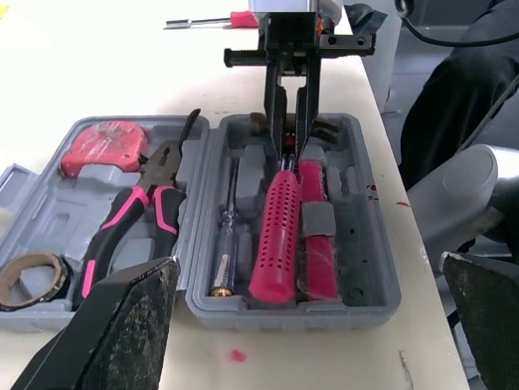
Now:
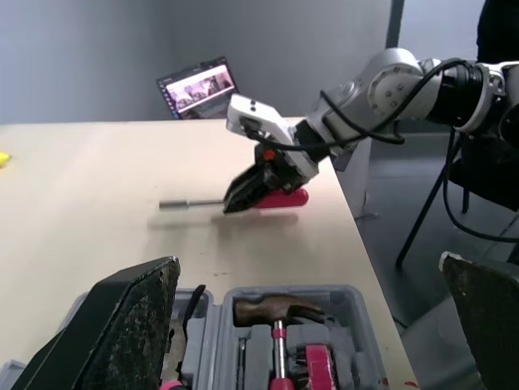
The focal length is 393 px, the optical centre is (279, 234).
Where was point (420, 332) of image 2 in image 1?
[425, 185]
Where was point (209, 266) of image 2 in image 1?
[208, 105]
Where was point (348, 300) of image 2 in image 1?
[345, 127]
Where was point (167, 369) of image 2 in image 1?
[162, 178]
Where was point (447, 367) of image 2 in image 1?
[447, 215]
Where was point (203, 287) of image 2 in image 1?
[198, 110]
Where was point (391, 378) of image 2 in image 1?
[382, 194]
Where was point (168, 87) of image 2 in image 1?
out of view
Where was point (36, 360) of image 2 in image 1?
on the gripper
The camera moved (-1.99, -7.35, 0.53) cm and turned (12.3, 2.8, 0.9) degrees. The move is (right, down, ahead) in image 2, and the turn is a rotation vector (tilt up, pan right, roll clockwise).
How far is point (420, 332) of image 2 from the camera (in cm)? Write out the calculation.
In image 1: (425, 185)
Lens distortion: small
With the camera's turn undone = (425, 185) rotated by (-12.3, -2.8, -0.9) degrees = (403, 268)
Parallax in y = 268 - 332 = -64 px
Pixels from centre = 268 - 234 = 34 px
Depth = (focal length * move down - pixels from centre * move ahead) / parallax = (393 * (-7.35) - 34 * 0.53) / (-64) = (-2888.55 - 18.02) / (-64) = -2906.57 / (-64) = 45.4 cm
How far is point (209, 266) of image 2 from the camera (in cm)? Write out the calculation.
In image 1: (208, 105)
Lens distortion: small
With the camera's turn undone = (208, 105) rotated by (-12.3, -2.8, -0.9) degrees = (190, 194)
Parallax in y = 194 - 266 = -72 px
Pixels from centre = 194 - 234 = -40 px
Depth = (focal length * move down - pixels from centre * move ahead) / parallax = (393 * (-7.35) - (-40) * 0.53) / (-72) = (-2888.55 - (-21.2)) / (-72) = -2867.35 / (-72) = 39.8 cm
